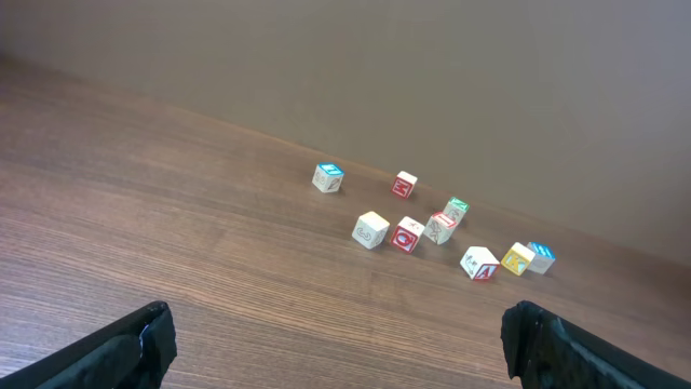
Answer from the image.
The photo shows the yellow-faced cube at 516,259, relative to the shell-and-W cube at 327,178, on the right.
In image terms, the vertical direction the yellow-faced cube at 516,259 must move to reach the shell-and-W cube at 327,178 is up.
